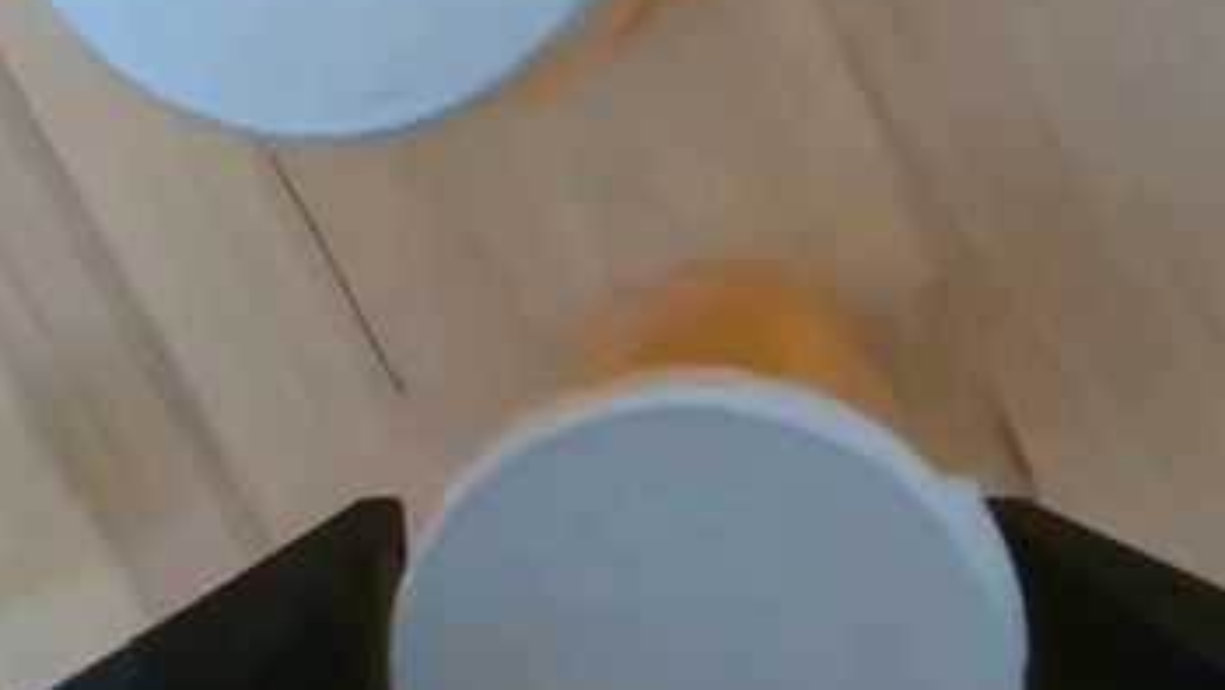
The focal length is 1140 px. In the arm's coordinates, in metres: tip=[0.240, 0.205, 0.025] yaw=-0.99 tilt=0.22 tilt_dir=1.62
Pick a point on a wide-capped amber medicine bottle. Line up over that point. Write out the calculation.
Wide-capped amber medicine bottle: pixel (708, 674)
Going straight down, the gripper lands at: (722, 550)
Error right in the picture ≈ 0.002 m
Error up in the picture ≈ 0.005 m, after correcting for the viewing angle (in raw pixels, the point is below the landing spot)
Picture right, in the arm's axes = (cos(yaw), sin(yaw)) = (cos(-0.99), sin(-0.99)) = (0.549, -0.836)
Picture up, in the arm's axes = (-sin(yaw), cos(yaw)) = (0.836, 0.549)
Move = error right × picture right + error up × picture up = 0.002 × (0.549, -0.836) + 0.005 × (0.836, 0.549) = (0.005, 0.001) m
Target = tip + move = (0.240, 0.205) + (0.005, 0.001) = (0.245, 0.206) m
Length of the move = √(0.005² + 0.001²) = 0.005 m
Lined up to begin with (within 0.02 m)? 0.005 < 0.02, so yes
